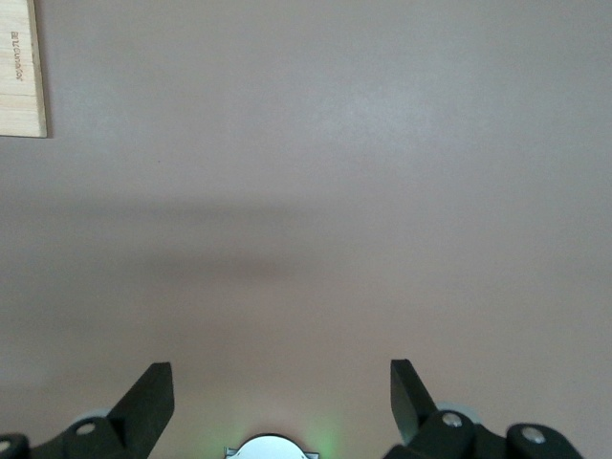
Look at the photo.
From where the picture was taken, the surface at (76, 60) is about 584 mm away.
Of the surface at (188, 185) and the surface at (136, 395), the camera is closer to the surface at (136, 395).
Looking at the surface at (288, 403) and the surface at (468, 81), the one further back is the surface at (288, 403).
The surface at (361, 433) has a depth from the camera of 715 mm.
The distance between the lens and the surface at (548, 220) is 620 mm.
